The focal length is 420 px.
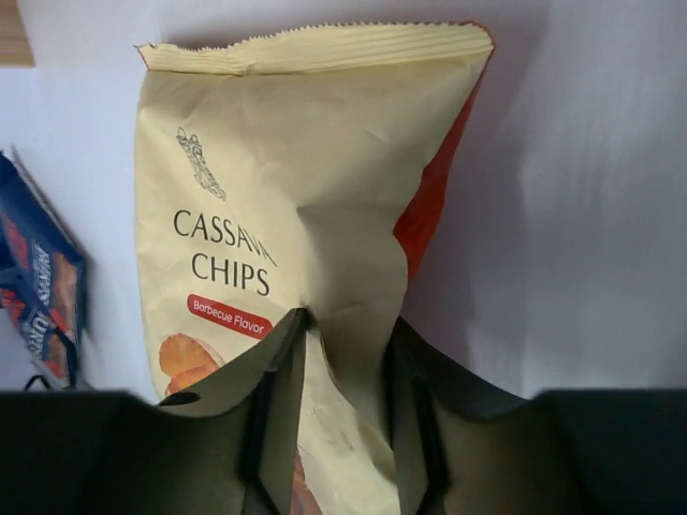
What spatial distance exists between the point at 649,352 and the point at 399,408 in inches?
3.13

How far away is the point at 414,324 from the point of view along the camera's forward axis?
168mm

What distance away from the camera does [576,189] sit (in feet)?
0.387

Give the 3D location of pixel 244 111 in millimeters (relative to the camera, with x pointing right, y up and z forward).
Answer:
(-35, 51, 141)

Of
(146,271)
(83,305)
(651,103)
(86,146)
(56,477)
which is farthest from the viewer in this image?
(83,305)

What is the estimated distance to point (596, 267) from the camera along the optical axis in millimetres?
121

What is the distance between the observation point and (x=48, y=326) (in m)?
0.497

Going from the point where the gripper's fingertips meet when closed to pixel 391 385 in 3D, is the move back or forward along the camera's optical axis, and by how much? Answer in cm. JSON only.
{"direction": "back", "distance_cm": 4.2}

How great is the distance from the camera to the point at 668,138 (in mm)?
102

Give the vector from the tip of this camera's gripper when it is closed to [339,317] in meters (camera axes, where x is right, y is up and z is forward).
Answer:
(-0.001, 0.004, -0.028)

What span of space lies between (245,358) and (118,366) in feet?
1.313

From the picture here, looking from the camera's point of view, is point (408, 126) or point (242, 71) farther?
point (242, 71)

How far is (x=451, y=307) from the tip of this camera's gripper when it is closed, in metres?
0.041

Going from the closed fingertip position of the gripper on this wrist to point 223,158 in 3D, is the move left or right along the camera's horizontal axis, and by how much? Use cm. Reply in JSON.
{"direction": "left", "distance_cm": 4.1}

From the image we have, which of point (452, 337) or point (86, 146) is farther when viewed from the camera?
point (86, 146)

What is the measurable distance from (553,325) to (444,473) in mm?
93

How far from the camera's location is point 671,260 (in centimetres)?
10.9

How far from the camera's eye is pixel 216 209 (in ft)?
0.534

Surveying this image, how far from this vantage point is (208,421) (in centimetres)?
4.3

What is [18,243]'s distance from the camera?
0.444 metres

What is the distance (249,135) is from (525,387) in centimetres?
12.7

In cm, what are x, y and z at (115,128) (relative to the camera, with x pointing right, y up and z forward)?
(-15.9, 9.2, 28.5)

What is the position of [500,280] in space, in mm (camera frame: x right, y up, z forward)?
(51, -6, 140)

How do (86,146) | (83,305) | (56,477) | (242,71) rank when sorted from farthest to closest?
(83,305) → (86,146) → (242,71) → (56,477)

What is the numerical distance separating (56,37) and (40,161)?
14.6 cm

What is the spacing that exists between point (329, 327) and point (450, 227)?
0.057 m

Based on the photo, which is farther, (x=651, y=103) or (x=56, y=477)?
(x=651, y=103)
